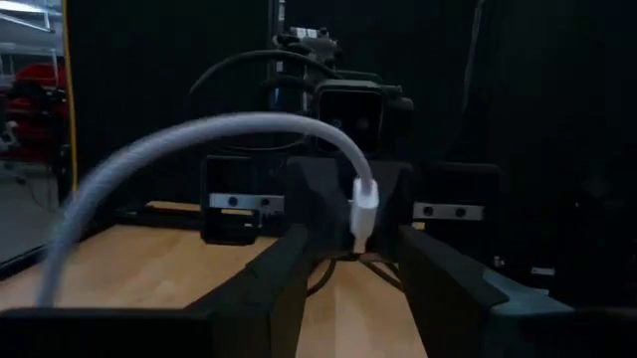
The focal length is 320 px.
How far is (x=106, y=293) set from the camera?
1.433 ft

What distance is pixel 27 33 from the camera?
3094 mm

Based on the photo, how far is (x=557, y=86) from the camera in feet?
2.26

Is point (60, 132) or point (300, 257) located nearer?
point (300, 257)

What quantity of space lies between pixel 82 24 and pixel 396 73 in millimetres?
1097

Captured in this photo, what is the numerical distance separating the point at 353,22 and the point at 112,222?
0.96 meters

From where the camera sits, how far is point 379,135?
0.22 m

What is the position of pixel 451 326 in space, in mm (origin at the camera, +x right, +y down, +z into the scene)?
(28, 32, 70)

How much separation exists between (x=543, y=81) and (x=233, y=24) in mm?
971

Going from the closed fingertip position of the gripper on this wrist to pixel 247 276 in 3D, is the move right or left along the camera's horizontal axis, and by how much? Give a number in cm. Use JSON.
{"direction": "left", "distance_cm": 2.6}

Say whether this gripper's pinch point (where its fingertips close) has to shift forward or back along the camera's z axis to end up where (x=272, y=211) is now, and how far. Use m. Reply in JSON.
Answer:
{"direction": "forward", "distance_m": 0.091}

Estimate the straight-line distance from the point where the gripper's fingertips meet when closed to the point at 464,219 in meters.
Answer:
0.12

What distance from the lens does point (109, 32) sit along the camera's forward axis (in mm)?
1111

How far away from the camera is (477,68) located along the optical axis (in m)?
0.66

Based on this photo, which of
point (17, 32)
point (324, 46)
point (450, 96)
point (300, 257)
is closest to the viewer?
point (300, 257)

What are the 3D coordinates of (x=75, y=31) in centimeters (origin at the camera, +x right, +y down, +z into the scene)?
(-85.0, -52.2, 110.5)

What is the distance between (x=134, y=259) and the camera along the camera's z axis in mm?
535

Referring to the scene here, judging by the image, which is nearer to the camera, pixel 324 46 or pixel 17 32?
pixel 324 46

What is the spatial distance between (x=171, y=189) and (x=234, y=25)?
0.62 m

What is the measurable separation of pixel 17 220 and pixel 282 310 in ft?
11.14

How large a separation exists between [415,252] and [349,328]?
1.188ft

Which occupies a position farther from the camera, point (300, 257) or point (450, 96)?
point (450, 96)

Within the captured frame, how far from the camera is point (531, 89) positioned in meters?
0.69

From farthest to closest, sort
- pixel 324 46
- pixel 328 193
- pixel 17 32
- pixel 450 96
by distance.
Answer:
pixel 17 32 > pixel 450 96 > pixel 324 46 > pixel 328 193

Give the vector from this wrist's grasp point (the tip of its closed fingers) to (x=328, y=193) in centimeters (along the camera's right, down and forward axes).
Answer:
(-0.6, -1.3, 6.3)

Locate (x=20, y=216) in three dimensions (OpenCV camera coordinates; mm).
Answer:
(-2406, 276, 2559)

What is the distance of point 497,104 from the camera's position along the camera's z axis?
0.70 meters
